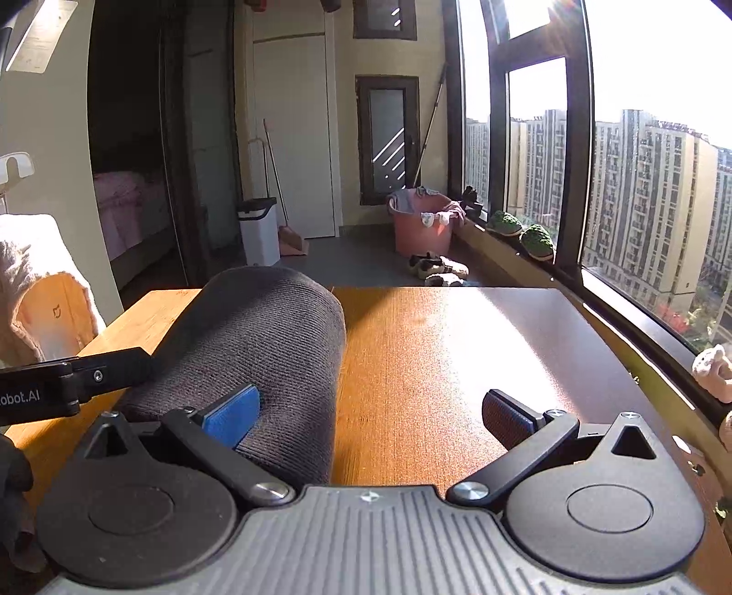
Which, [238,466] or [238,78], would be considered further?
[238,78]

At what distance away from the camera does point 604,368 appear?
0.781ft

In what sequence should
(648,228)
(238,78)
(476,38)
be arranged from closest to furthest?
(648,228)
(476,38)
(238,78)

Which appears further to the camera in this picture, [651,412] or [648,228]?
[648,228]

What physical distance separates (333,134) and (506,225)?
1390mm

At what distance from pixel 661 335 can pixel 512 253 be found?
0.874 meters

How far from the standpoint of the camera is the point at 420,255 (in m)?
1.812

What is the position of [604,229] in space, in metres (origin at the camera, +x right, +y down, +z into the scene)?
(0.881, -0.315, 1.044)

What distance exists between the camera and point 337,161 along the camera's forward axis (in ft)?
7.586

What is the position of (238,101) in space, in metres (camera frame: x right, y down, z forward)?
(-0.932, -1.525, 2.011)

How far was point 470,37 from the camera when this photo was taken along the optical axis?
172.7 cm

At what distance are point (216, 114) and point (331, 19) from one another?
107.3cm

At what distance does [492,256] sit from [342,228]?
1.243m

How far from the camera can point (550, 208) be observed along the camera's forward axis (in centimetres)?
135.9

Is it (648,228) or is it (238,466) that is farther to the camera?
(648,228)

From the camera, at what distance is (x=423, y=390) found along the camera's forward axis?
23.2cm

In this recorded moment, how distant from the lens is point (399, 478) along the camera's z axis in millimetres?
167

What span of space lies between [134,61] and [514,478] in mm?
2001

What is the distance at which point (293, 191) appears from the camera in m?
2.338

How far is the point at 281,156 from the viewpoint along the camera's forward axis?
7.274 feet

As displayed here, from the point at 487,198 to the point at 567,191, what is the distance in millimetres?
924

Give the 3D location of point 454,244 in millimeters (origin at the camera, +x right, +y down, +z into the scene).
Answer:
(533, -434, 2078)

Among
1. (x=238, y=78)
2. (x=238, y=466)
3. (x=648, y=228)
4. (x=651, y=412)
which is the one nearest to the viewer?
(x=238, y=466)
